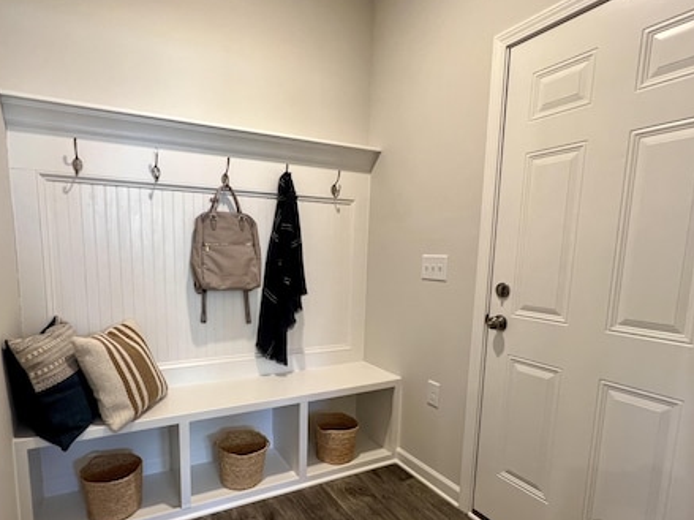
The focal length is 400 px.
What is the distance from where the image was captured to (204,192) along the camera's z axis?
2010mm

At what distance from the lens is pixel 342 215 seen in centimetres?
244

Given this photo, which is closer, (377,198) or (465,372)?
(465,372)

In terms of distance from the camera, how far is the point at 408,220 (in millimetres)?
2212

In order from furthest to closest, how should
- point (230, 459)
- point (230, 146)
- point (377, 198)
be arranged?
point (377, 198), point (230, 146), point (230, 459)

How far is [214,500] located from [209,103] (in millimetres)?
1912

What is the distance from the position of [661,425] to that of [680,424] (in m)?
0.05

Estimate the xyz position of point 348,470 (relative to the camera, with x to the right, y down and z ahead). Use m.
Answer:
(0.00, 1.14, 2.07)

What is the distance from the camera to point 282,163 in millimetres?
2232

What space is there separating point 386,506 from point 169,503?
1001 millimetres

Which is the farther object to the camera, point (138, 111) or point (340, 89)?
point (340, 89)

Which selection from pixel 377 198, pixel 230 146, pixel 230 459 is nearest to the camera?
pixel 230 459

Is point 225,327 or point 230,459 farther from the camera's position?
point 225,327

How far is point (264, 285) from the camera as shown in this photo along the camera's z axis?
2.17 meters

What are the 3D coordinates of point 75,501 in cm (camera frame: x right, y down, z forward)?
(-124, 110, 159)

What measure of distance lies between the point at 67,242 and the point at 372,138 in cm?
173

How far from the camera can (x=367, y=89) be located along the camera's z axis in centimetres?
256

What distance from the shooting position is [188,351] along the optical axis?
198cm

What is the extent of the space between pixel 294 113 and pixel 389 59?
597mm

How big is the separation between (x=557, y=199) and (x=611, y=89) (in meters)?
0.36

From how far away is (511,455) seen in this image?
166 cm

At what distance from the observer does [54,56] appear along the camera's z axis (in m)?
1.69

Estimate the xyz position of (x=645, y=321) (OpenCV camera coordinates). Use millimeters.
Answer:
(904, 202, 1330)
